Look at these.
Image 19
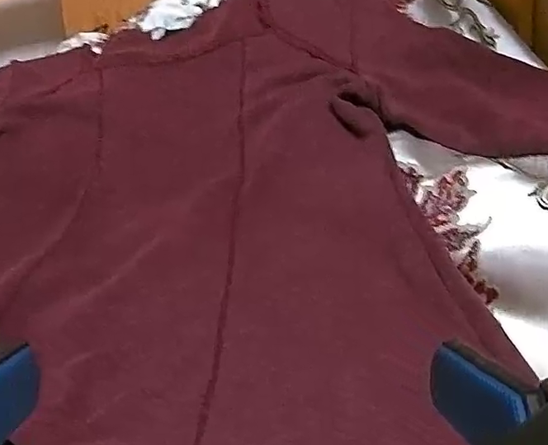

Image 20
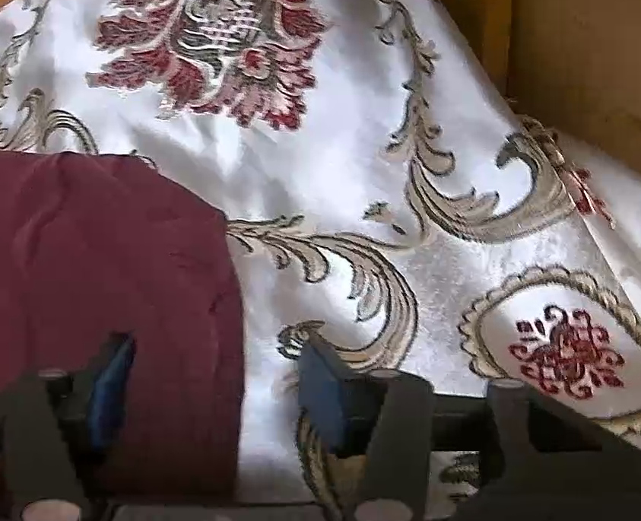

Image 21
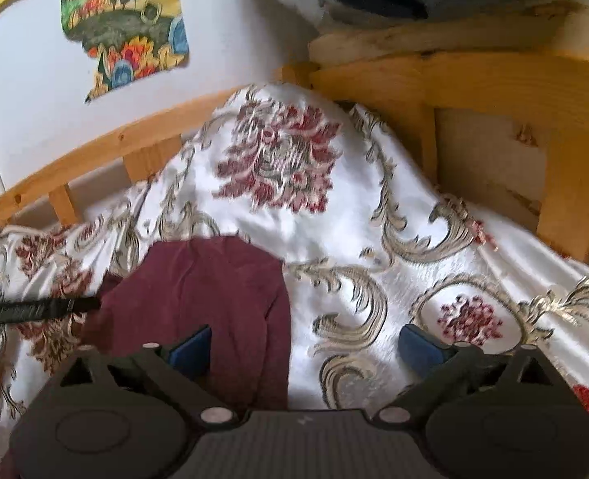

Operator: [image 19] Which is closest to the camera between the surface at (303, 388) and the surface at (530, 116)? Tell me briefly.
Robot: The surface at (303, 388) is nearer.
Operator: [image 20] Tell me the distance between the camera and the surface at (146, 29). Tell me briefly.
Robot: Estimated at 0.31 m.
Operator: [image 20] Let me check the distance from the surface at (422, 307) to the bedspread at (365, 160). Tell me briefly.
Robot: Around 0.10 m.
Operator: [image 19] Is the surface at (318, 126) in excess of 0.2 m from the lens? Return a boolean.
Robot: true
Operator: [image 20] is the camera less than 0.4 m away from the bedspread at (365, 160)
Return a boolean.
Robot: true
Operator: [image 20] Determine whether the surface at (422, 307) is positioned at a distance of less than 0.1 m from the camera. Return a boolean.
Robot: false
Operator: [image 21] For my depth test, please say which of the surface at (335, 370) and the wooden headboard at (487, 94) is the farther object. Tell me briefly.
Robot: The wooden headboard at (487, 94) is the more distant one.
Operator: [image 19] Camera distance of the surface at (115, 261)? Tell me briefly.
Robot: 0.31 m, roughly.
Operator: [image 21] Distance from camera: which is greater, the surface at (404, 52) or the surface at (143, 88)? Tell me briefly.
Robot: My answer is the surface at (143, 88).
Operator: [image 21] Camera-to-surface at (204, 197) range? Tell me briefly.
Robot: I'd say 0.33 m.
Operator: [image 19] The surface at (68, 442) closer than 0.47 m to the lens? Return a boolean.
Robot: true
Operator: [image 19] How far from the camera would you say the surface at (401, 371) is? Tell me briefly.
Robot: It's about 0.23 m away.
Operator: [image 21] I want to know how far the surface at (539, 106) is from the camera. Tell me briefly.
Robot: Somewhere near 0.14 m.
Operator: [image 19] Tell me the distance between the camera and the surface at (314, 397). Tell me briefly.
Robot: The camera is 0.23 m from the surface at (314, 397).
